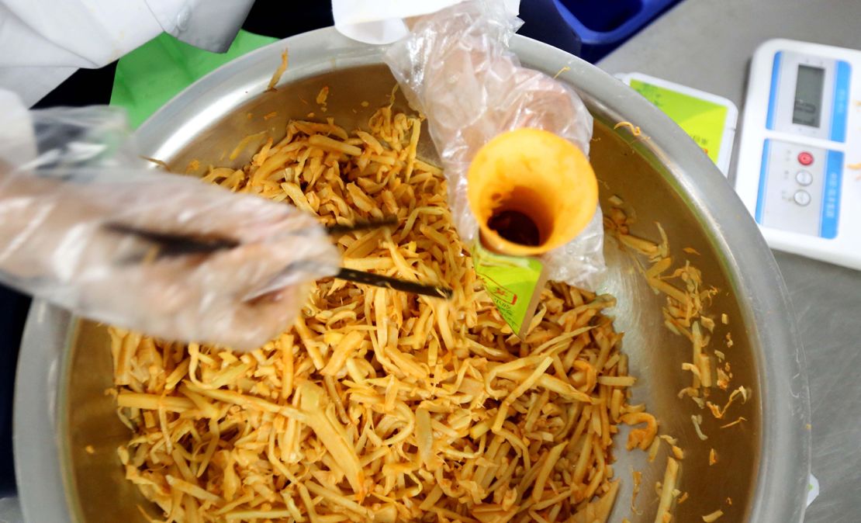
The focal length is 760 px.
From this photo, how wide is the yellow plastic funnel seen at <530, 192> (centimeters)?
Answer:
7.6 centimeters
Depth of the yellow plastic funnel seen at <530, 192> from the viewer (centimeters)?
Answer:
47.2 centimeters
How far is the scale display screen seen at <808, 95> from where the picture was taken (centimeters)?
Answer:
69.3 centimeters
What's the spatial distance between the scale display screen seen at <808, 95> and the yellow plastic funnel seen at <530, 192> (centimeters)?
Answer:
37.5 centimeters
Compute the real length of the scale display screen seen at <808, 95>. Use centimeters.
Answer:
5.3 centimeters
